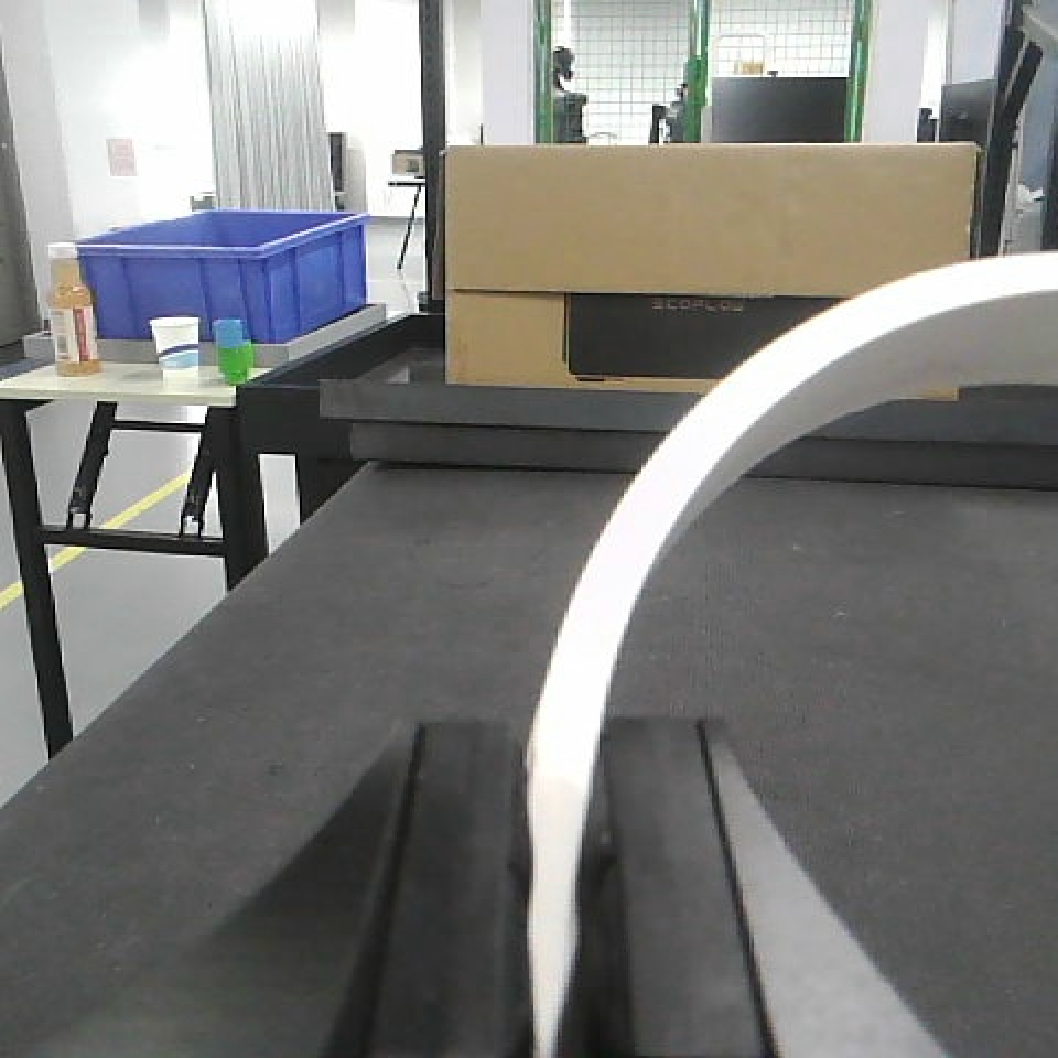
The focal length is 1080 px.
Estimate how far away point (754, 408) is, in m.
0.117
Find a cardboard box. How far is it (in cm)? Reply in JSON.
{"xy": [708, 265], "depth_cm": 94.2}
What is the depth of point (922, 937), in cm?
43.1
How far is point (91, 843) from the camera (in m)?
0.491
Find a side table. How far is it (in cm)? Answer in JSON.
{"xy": [100, 389], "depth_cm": 146.7}
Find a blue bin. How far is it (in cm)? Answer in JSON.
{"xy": [232, 270], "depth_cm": 154.9}
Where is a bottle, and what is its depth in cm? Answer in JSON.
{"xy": [73, 307], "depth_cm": 148.3}
